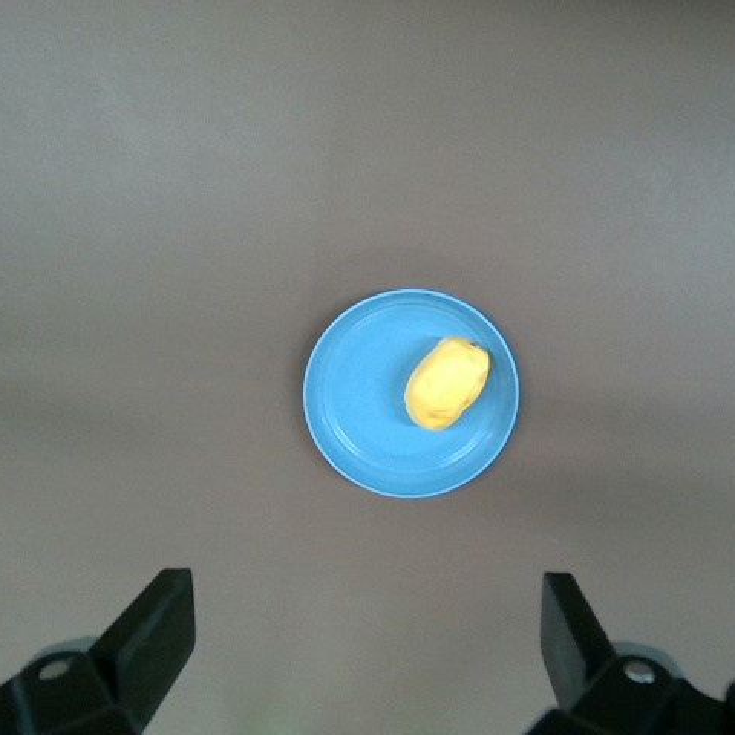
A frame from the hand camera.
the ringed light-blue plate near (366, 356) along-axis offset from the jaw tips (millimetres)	399
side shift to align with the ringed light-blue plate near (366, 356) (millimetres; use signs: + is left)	29
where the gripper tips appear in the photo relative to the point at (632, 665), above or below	above
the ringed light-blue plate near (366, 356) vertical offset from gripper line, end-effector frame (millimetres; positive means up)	27
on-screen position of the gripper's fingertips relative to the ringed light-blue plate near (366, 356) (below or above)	below
